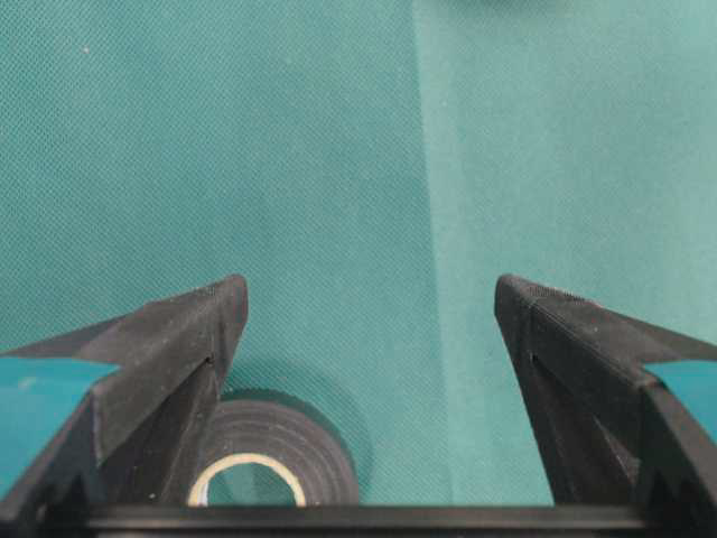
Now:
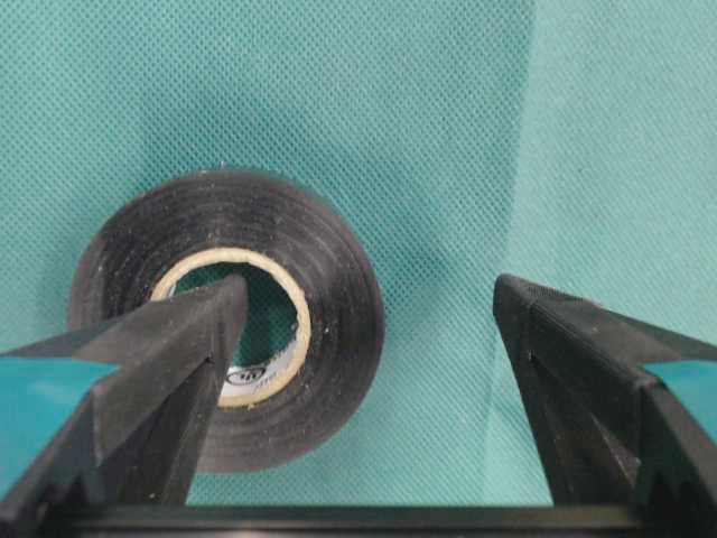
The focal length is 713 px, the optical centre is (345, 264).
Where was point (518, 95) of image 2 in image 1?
[434, 301]
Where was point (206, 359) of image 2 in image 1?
on the gripper
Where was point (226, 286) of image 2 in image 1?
on the gripper
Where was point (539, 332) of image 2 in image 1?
on the gripper
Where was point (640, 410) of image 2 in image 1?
on the gripper
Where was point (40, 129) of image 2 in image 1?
hidden
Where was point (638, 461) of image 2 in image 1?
on the gripper
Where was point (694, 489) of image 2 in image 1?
on the gripper
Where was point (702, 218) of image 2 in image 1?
hidden
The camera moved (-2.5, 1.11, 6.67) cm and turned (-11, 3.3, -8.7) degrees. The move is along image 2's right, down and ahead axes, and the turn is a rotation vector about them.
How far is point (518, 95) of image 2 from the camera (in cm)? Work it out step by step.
Same point in image 1: (434, 301)
Lens distortion: small
Corrected for the turn = (434, 301) rotated by (11, -3.3, 8.7) degrees = (397, 174)
Shift in x = 397 - 518 = -121 px
Pixels from centre = 397 - 345 = 52 px
Depth = (focal length · move right - pixels from centre · move ahead) / shift = (713 · (-2.5) - 52 · 6.67) / (-121) = (-1782.5 - 346.84) / (-121) = -2129.34 / (-121) = 17.6 cm
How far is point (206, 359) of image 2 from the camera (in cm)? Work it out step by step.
Same point in image 1: it moves with the camera, so can't triangulate
Depth ≈ 14.3 cm
